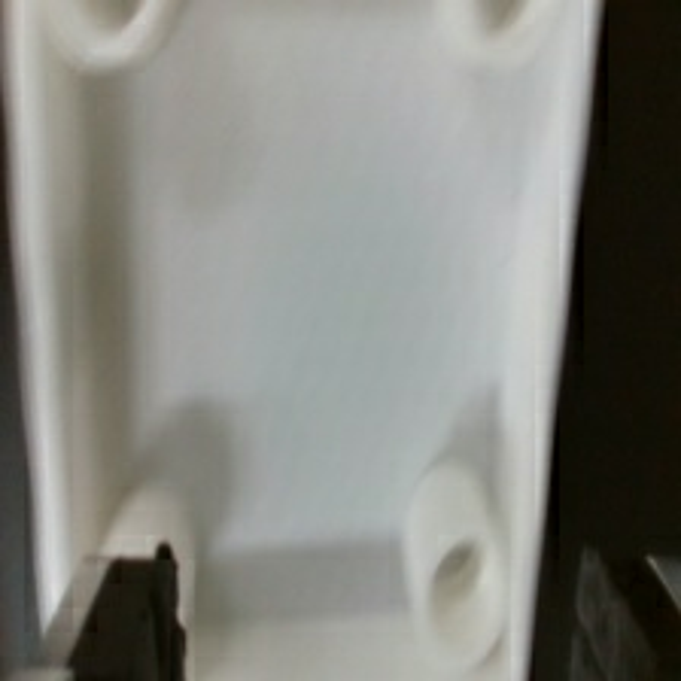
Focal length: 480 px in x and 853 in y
Question: how far is point (117,180) from the socket near (457,557) in real life
Give it in cm. Round it. Don't guess: give absent if it isn't shown.
Answer: roughly 15 cm

Question: Camera distance of point (579,439) in cm? Round it.
Answer: roughly 19 cm

Question: Next: point (28,89) or point (475,560), which is closer to the camera?
Answer: point (28,89)

